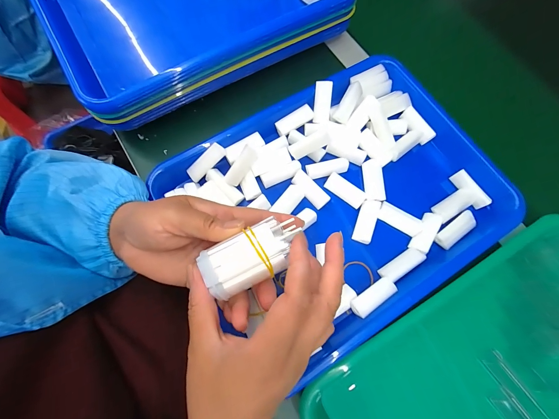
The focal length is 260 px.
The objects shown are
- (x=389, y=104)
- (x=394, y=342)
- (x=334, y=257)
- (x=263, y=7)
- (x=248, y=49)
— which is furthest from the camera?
(x=263, y=7)

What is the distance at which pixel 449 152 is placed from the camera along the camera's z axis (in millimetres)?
306

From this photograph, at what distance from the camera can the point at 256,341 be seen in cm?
14.8

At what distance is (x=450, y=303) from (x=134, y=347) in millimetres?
292

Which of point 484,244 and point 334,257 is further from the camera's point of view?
point 484,244

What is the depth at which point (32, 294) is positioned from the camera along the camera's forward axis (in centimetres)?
18.2

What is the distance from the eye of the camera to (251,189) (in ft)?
0.940

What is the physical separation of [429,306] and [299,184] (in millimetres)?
172

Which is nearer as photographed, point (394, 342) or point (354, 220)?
point (394, 342)

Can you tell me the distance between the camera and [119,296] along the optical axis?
0.243 meters

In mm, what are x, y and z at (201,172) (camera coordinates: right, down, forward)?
(-86, -41, 284)

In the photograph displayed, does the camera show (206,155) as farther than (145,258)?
Yes

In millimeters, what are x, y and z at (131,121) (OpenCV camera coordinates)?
(-157, -93, 274)

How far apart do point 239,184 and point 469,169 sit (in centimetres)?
26.2

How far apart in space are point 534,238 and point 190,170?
1.184 feet

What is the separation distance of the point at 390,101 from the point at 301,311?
271 millimetres

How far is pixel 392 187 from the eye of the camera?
33.0cm

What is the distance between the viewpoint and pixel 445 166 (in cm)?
30.8

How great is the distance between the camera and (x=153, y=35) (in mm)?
384

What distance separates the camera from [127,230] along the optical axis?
20.1 centimetres

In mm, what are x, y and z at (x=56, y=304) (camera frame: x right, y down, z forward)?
(-166, 71, 193)

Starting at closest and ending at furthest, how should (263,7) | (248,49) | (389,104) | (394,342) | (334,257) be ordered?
(334,257), (394,342), (248,49), (389,104), (263,7)

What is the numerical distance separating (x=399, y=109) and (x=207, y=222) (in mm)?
264
